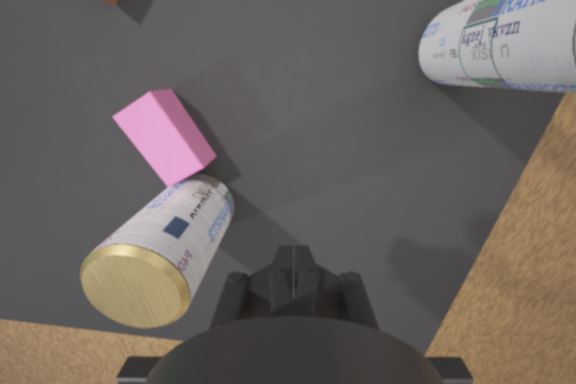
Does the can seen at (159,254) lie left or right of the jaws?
left
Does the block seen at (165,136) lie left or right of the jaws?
left
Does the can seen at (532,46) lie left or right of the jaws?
right
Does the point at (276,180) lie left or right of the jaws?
left
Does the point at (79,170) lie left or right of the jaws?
left
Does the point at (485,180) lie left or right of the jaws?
right
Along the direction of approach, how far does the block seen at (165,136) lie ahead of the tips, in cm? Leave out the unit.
11
